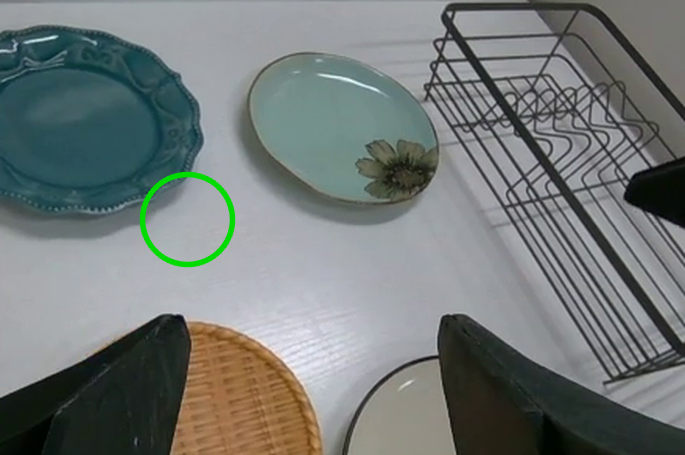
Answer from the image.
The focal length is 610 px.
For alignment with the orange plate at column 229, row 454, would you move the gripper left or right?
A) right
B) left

B

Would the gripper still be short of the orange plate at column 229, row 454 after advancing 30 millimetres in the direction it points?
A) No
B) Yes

B

